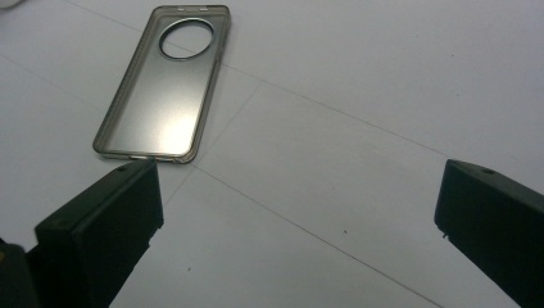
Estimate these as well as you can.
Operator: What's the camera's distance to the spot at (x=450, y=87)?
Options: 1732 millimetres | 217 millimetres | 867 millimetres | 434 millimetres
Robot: 217 millimetres
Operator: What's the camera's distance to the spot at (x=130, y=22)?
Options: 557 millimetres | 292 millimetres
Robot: 292 millimetres
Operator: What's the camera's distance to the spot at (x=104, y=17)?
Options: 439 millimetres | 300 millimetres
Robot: 300 millimetres
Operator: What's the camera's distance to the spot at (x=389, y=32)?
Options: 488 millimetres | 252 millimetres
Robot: 252 millimetres
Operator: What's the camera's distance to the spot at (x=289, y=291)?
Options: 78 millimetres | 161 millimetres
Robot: 161 millimetres
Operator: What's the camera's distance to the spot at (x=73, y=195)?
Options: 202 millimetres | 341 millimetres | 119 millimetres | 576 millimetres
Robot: 202 millimetres
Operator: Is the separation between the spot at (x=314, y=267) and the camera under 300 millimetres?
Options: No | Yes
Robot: Yes
